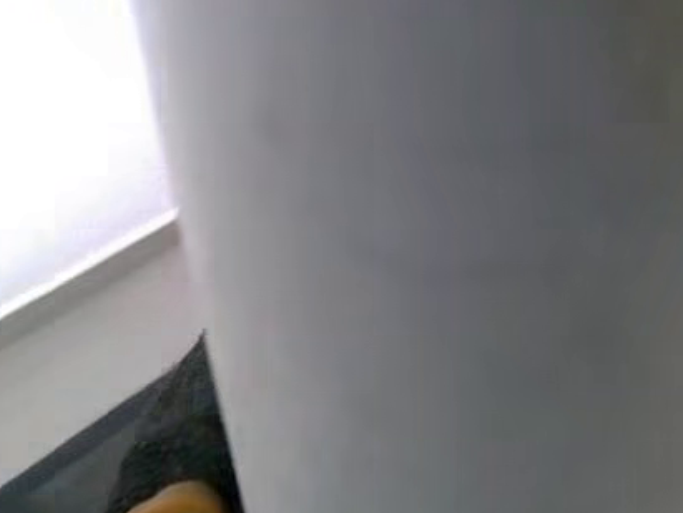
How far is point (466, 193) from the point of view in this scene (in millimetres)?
38

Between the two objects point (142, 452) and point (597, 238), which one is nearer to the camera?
point (597, 238)

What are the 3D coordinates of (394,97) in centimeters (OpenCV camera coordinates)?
(0.3, -0.9, 3.6)

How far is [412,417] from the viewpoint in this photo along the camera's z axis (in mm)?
46

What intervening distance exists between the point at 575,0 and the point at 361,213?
0.017m

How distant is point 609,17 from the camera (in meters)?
0.033

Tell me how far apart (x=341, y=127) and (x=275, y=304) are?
0.046ft

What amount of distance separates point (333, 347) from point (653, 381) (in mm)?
21

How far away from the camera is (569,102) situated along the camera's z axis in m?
0.035

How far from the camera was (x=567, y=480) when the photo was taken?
4.7 centimetres

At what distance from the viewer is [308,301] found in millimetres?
44

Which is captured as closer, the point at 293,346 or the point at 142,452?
the point at 293,346

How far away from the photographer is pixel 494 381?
4.4cm

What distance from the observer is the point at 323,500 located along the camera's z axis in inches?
2.13

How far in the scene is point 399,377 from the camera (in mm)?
45

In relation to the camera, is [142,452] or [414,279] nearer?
[414,279]

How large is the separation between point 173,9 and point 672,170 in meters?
0.031

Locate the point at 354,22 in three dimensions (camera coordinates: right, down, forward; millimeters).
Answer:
(1, -12, 35)

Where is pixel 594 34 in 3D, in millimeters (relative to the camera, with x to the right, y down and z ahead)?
(13, -12, 33)
